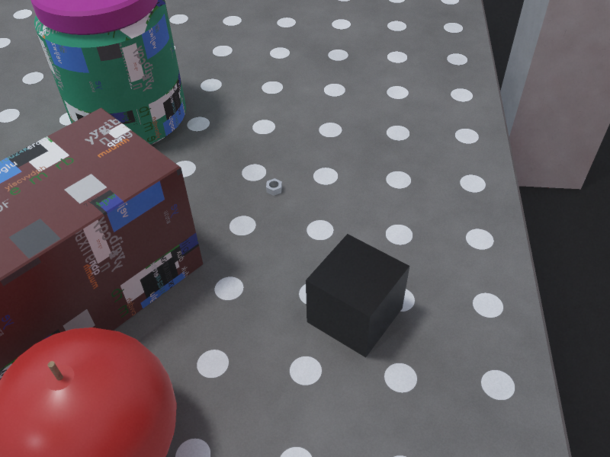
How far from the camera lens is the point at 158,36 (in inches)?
15.05

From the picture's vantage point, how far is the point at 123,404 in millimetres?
236

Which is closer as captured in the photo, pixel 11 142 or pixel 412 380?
pixel 412 380

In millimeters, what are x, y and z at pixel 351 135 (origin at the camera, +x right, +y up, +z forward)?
(33, 66, 434)

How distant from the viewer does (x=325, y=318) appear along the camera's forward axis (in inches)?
12.46

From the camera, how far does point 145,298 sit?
0.335 m

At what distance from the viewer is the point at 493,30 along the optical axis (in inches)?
85.62

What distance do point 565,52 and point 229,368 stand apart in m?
1.282

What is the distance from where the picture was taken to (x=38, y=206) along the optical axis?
285 millimetres

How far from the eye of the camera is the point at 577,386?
126.6 cm

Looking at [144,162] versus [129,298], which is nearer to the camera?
[144,162]

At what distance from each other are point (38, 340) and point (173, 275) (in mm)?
78

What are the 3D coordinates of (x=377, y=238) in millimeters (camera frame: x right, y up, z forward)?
(44, -6, 370)

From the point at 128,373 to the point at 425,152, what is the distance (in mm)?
258

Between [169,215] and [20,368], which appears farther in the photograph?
[169,215]

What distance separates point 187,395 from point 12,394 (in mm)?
90

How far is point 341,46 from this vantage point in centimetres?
51.0
